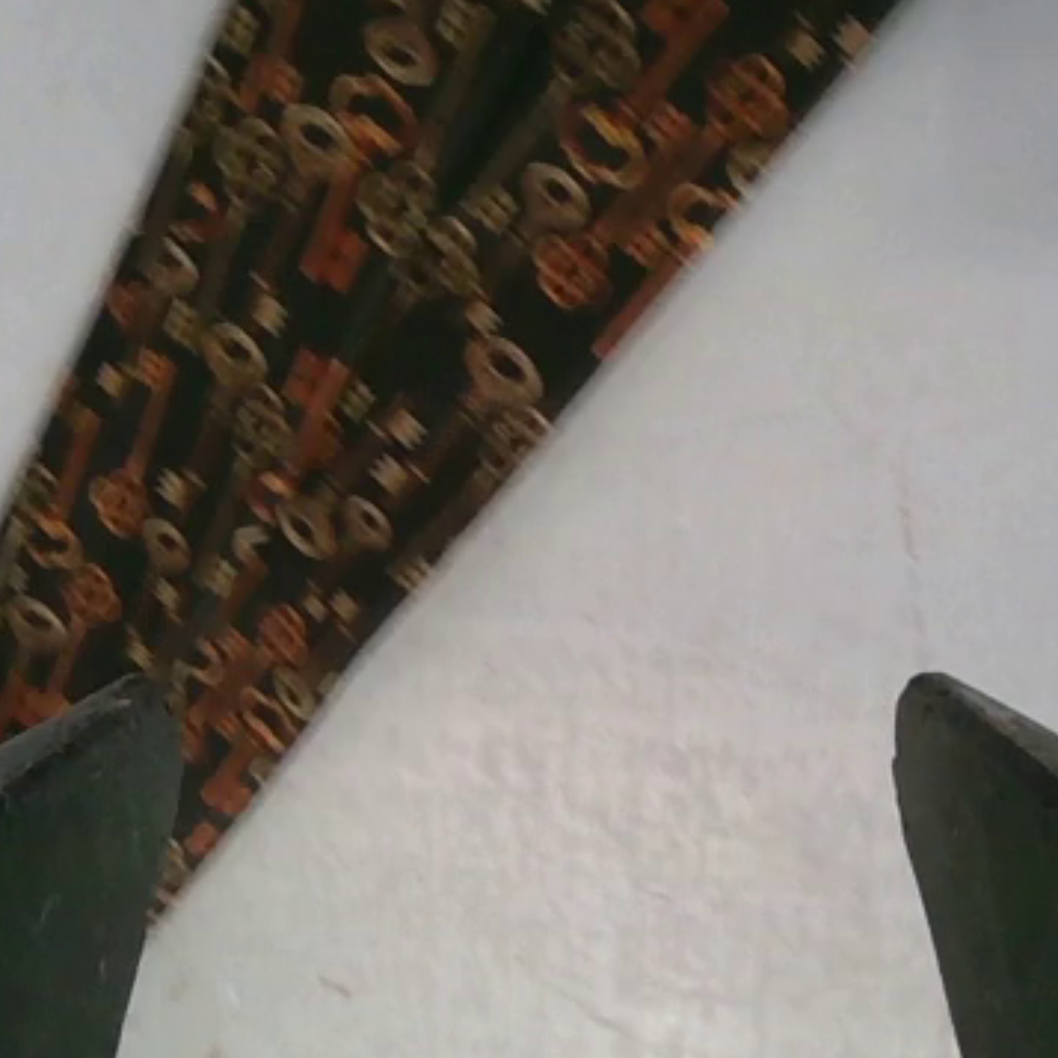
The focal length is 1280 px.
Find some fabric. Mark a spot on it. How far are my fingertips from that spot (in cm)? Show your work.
Where the fingertips would meet: pixel (529, 707), depth ≈ 14.9 cm
Fabric: pixel (546, 25), depth ≈ 17.1 cm
Ahead = object depth - fingertip depth = 17.1 - 14.9 = 2.2 cm
Right of the fingertips ≈ 0.2 cm
Down from the fingertips ≈ -8.9 cm
Straight-line distance = sqrt(ahead^2 + right^2 + down^2) = sqrt(2.2^2 + 0.2^2 + (-8.9)^2) = 9.2 cm
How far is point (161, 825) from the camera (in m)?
0.14
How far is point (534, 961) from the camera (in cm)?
24.9
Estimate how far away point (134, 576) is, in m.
0.22
